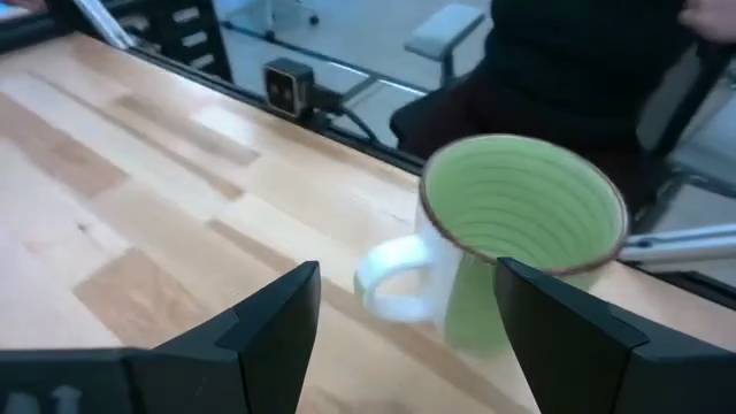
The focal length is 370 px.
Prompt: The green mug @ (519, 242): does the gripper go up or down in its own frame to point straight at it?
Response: down

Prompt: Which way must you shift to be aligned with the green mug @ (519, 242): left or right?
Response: right

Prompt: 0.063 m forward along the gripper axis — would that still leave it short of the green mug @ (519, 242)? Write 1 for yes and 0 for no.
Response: 1

